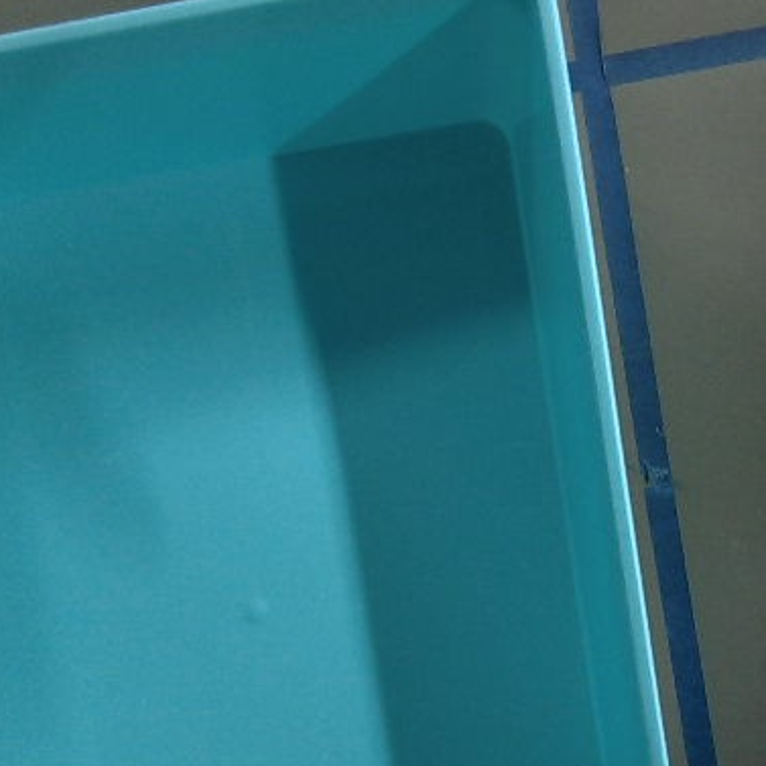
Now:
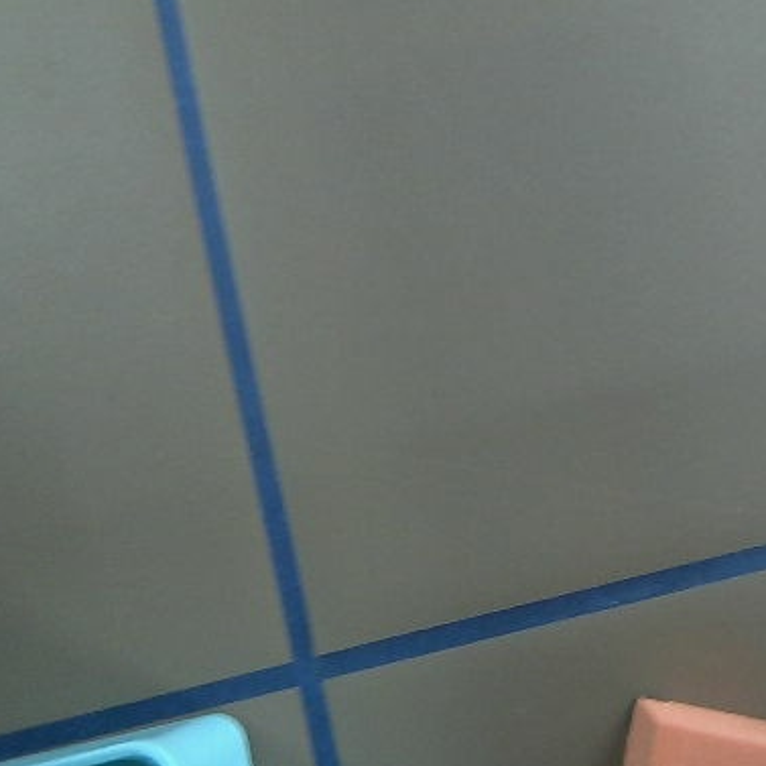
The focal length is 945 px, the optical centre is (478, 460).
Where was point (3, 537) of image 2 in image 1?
out of view
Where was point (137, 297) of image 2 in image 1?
out of view
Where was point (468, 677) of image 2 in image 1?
out of view
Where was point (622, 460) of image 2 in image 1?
out of view
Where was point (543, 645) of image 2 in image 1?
out of view
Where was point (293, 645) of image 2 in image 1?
[578, 40]
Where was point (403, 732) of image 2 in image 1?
[705, 156]
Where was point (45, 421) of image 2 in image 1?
out of view
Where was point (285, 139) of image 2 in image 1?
out of view
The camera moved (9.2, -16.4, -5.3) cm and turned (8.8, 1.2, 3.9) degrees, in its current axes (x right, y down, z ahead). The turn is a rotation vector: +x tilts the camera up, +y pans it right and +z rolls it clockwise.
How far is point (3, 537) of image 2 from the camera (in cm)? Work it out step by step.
In image 1: out of view, so can't triangulate
Estimated depth: about 38.4 cm
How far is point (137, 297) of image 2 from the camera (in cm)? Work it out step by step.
In image 1: out of view, so can't triangulate
Estimated depth: about 38.9 cm
